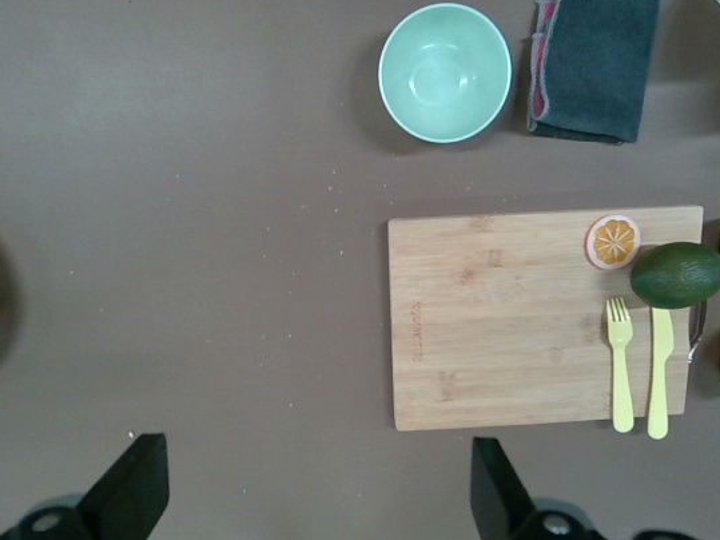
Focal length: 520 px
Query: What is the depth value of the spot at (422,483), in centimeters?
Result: 60.9 cm
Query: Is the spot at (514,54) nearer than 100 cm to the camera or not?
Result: yes
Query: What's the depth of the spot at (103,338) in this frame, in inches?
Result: 22.3 in
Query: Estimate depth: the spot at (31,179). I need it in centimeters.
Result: 52.6 cm
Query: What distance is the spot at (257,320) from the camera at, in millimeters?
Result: 562 mm
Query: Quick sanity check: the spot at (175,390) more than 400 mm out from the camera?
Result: yes
